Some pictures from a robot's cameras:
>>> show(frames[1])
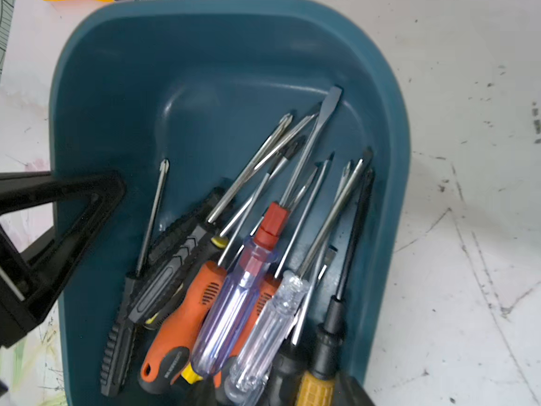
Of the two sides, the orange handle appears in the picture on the left.
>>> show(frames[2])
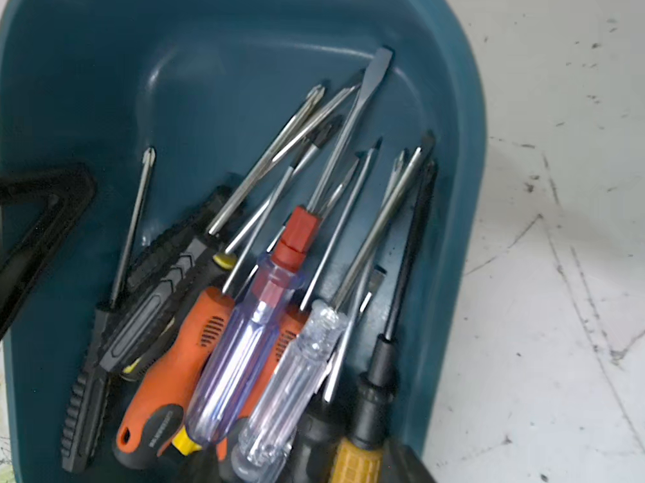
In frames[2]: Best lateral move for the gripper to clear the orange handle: right.
